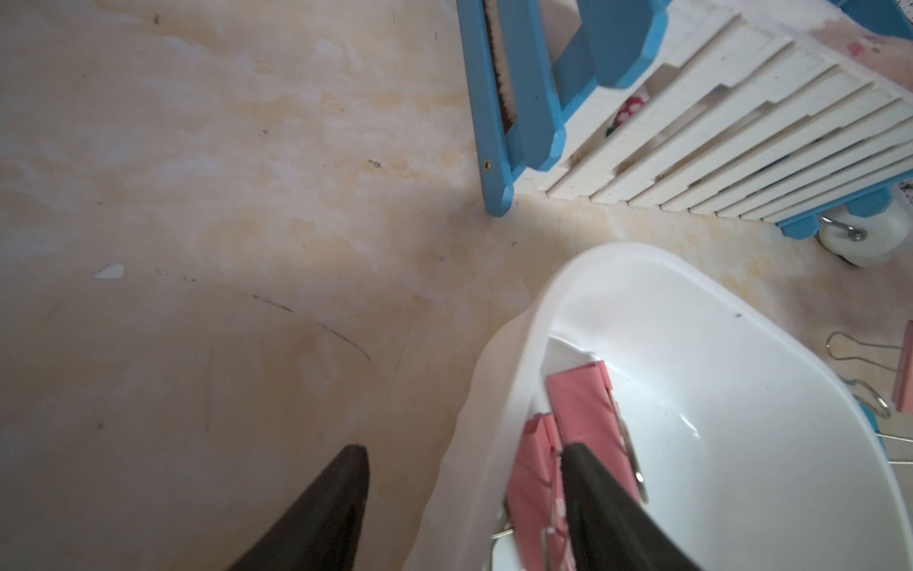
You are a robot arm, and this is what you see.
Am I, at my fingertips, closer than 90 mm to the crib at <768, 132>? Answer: No.
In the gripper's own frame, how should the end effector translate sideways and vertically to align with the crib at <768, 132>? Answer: 150 mm to the right; 79 mm up.
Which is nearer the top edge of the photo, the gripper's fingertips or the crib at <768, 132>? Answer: The crib at <768, 132>.
